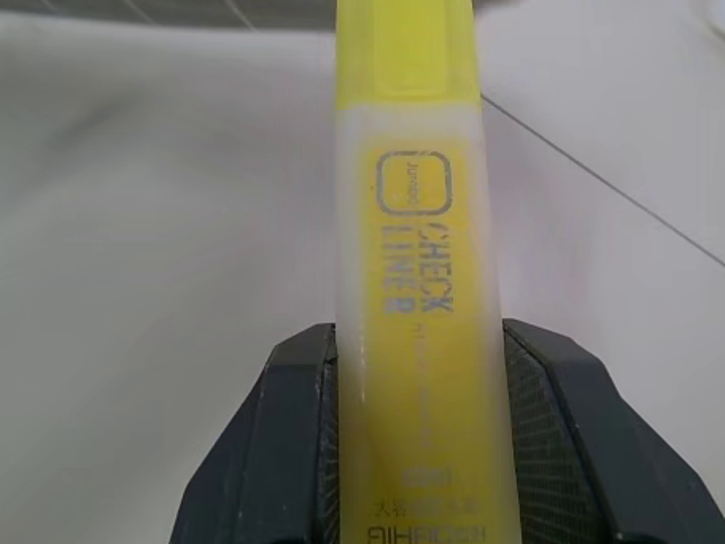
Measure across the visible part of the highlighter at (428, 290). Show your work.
Physical size ≈ 2.2 cm
Endpoints: (341, 292), (497, 289)
Size in pixels = √((497 - 341)² + (292 - 289)²) = 156 px
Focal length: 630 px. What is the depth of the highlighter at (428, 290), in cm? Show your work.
Distance from the camera = focal length · physical size / size in pixels = 630 · 2.2 / 156 = 8.9 cm
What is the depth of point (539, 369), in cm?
7.6
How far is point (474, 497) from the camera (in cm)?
8.1
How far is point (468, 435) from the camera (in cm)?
8.3
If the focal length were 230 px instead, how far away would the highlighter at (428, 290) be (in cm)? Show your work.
Distance from the camera = focal length · physical size / size in pixels = 230 · 2.2 / 156 = 3.2 cm
